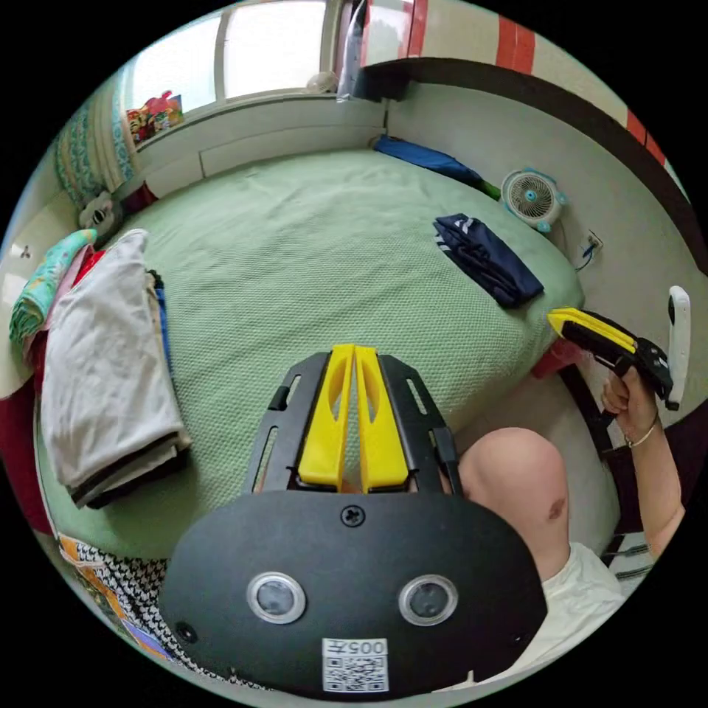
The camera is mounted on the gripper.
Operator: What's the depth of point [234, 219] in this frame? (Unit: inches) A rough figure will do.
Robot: 17 in
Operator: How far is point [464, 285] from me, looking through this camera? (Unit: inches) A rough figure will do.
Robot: 14 in
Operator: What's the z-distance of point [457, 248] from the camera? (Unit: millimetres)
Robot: 371 mm
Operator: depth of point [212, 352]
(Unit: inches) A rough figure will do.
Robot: 11 in
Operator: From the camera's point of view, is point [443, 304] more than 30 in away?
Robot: no
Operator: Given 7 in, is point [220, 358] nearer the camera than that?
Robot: no
